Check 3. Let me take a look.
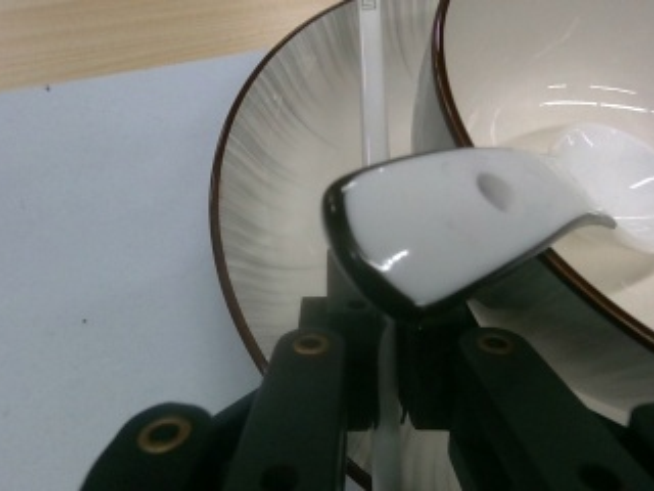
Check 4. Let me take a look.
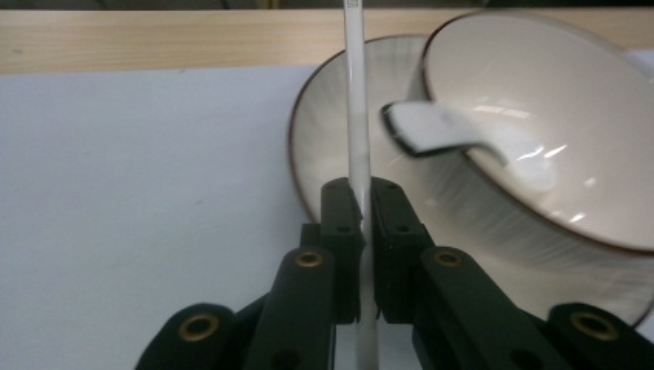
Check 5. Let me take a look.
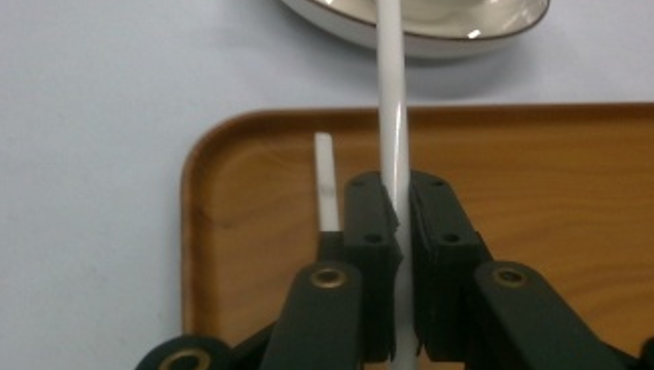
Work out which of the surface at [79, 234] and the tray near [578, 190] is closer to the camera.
the surface at [79, 234]
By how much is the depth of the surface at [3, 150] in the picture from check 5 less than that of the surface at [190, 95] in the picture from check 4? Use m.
0.033 metres
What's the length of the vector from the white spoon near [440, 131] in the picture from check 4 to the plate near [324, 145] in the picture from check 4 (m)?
0.092 metres
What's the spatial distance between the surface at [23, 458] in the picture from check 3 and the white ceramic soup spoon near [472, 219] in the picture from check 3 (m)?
0.122 metres
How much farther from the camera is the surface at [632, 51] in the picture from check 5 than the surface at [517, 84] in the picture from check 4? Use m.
0.123 metres
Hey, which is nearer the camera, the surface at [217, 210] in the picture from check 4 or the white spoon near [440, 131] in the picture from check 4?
the white spoon near [440, 131] in the picture from check 4
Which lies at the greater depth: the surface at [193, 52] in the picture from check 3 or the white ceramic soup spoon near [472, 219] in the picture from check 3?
the surface at [193, 52] in the picture from check 3
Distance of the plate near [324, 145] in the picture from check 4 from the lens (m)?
0.172 metres
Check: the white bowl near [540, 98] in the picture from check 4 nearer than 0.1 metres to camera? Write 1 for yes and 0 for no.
0
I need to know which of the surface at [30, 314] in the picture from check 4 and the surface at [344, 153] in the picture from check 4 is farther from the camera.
the surface at [344, 153] in the picture from check 4
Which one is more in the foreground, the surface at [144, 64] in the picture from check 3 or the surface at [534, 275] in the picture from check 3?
the surface at [534, 275] in the picture from check 3
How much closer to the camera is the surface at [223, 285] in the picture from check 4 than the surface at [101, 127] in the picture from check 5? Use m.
0.035 metres
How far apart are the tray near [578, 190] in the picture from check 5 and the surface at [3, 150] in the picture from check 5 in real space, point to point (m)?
0.230 metres
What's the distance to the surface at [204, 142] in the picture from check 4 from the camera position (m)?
0.177 metres
